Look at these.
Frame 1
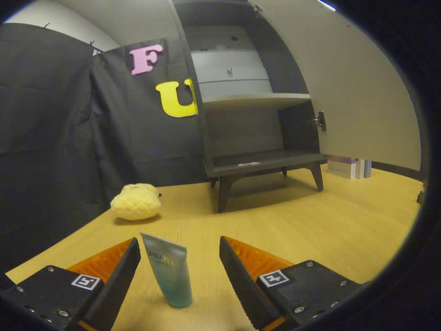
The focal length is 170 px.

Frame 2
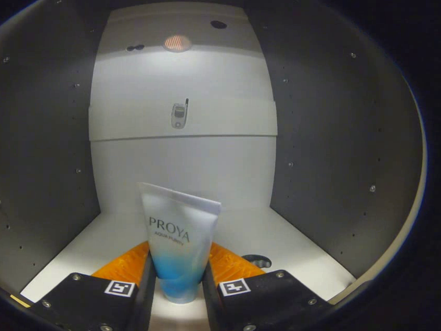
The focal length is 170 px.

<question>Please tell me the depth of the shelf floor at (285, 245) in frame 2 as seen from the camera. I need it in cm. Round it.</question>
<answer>21cm.</answer>
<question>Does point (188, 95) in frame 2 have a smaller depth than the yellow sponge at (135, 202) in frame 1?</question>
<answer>Yes.</answer>
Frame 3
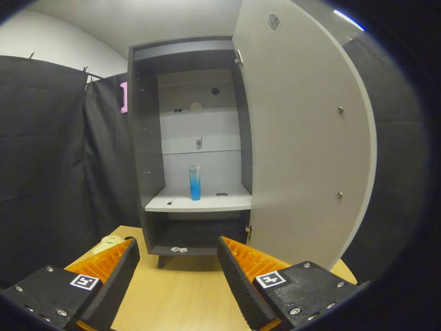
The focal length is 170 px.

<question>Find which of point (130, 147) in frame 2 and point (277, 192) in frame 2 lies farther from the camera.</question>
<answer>Point (277, 192) in frame 2.</answer>
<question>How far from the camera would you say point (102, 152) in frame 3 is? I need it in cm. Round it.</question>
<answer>96cm.</answer>
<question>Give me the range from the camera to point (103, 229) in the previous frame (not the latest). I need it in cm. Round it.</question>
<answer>21cm.</answer>
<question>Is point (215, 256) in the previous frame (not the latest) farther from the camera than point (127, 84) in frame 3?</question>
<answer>No.</answer>
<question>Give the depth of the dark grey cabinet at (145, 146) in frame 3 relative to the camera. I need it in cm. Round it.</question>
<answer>52cm.</answer>
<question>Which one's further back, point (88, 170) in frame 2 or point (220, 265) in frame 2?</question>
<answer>Point (88, 170) in frame 2.</answer>
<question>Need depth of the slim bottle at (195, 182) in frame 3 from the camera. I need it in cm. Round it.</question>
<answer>56cm.</answer>
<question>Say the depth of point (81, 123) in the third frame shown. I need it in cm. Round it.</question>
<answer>88cm.</answer>
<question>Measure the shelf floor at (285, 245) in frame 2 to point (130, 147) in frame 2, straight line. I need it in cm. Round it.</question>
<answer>32cm.</answer>
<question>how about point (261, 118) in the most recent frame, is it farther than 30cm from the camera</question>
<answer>Yes.</answer>
